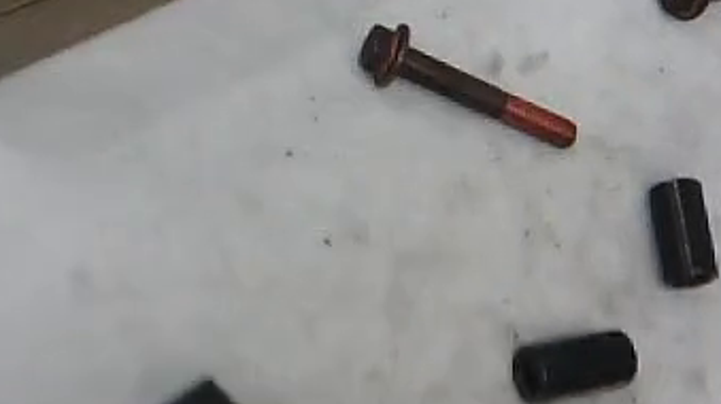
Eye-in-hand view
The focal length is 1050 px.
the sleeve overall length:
38 mm
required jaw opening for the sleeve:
17 mm
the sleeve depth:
302 mm
